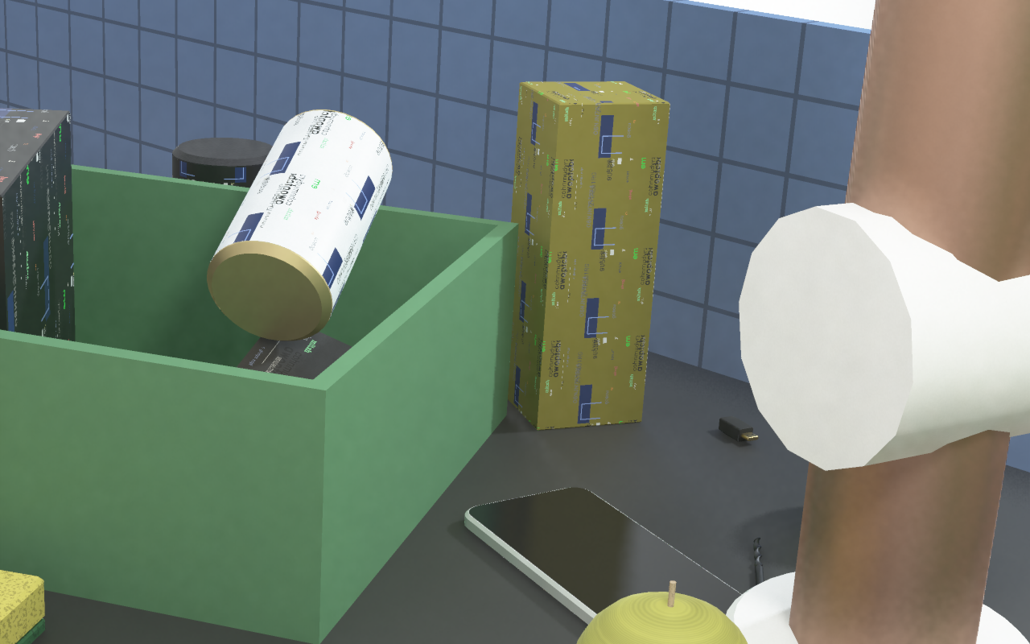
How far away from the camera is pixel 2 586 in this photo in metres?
0.72

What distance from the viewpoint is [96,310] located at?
1063mm

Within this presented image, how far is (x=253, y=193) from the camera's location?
0.87m

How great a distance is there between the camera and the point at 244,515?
73.2 cm

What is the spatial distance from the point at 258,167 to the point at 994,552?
0.55 m

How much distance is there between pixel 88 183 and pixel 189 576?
37.0 cm

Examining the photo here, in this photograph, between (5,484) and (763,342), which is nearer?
(763,342)

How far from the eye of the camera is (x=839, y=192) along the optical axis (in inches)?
46.98

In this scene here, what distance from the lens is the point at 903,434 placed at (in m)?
0.61

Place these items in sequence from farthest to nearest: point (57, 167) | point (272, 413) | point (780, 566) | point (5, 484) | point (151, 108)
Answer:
point (151, 108) > point (57, 167) > point (780, 566) > point (5, 484) > point (272, 413)

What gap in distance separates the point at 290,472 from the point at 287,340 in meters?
0.15

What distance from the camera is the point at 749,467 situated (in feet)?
3.16

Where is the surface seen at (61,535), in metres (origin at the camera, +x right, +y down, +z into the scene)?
(-0.206, 0.097, 0.762)

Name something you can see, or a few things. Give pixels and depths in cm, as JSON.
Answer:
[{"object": "can", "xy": [301, 226], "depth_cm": 84.0}, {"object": "plug", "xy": [736, 429], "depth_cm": 99.7}]

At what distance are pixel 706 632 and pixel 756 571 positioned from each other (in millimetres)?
194

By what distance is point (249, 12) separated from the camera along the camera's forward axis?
5.108 ft

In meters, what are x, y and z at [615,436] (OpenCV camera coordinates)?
(0.059, 0.068, 0.994)

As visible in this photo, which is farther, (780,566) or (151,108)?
(151,108)
